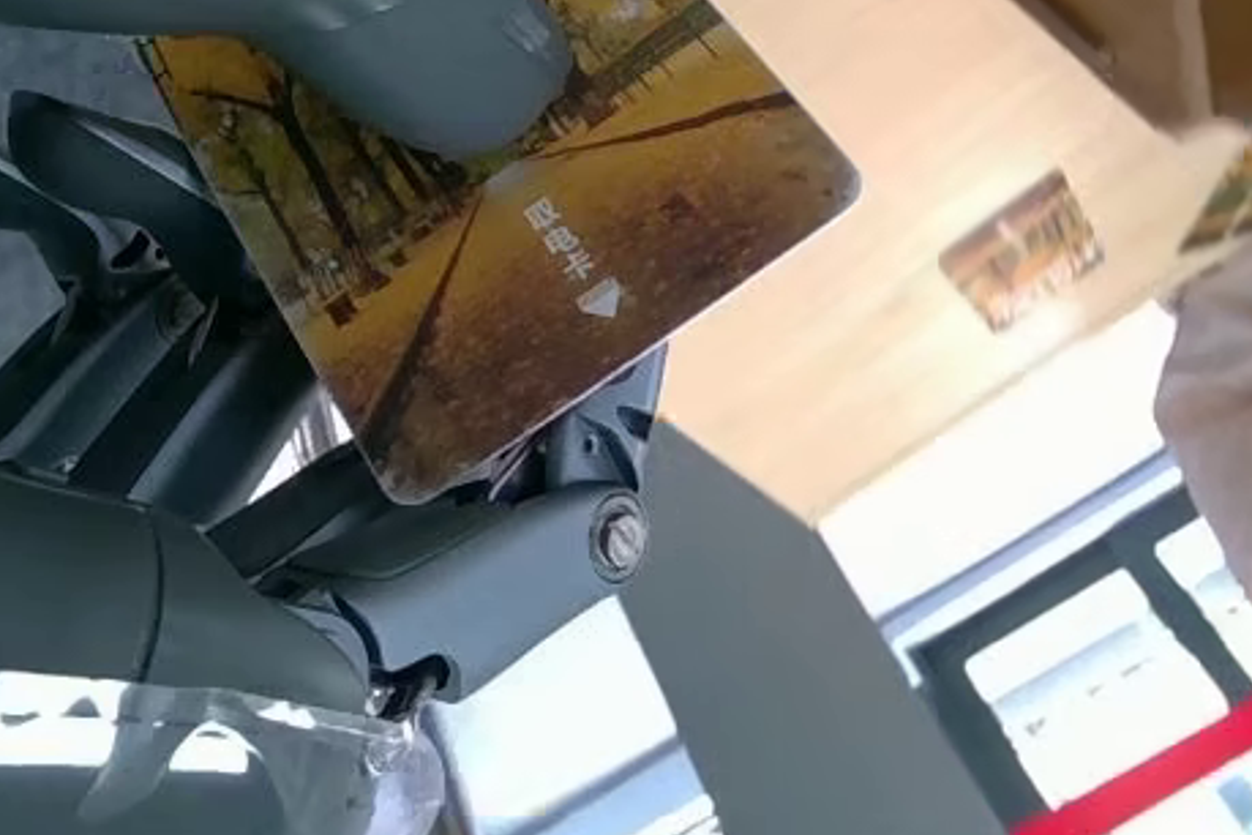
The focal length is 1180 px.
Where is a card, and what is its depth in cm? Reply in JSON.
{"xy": [1018, 260], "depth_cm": 44.1}
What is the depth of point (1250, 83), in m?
0.161
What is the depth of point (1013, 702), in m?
3.069
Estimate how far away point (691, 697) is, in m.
0.985
